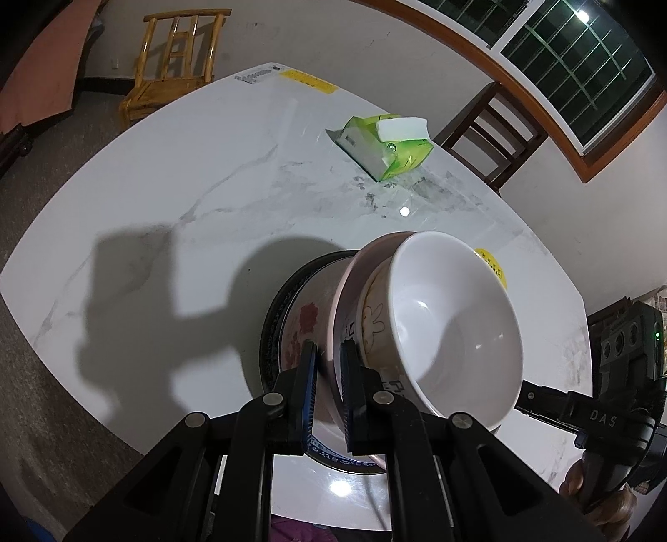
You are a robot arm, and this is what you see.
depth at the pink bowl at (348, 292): 0.13 m
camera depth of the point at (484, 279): 0.16 m
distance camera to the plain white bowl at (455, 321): 0.17 m
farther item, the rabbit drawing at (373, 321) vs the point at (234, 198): the point at (234, 198)
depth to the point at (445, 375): 0.16 m
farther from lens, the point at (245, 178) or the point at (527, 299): the point at (527, 299)
